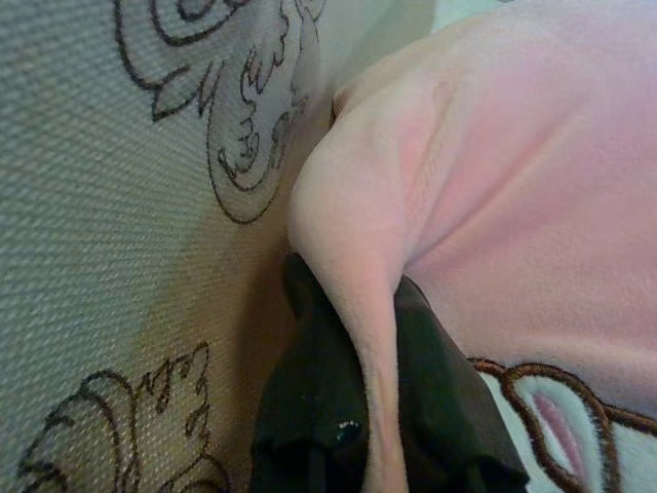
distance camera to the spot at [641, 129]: 9.9 centimetres
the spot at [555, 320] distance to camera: 8.7 centimetres
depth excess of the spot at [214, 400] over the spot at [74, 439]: 3.0 centimetres
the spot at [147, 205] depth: 8.4 centimetres
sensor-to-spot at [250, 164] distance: 10.9 centimetres
